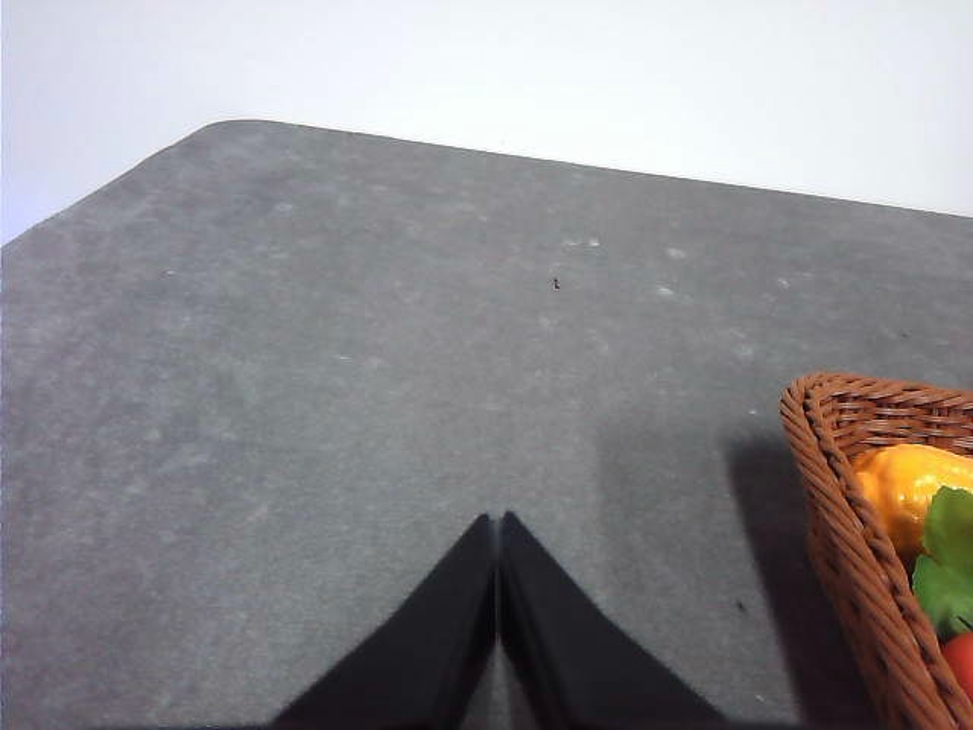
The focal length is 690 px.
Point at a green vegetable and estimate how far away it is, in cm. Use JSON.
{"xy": [944, 571], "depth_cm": 22.3}
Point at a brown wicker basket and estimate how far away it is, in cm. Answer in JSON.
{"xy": [846, 411], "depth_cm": 29.4}
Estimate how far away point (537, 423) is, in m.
0.35
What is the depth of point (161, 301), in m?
0.41
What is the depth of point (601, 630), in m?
0.09
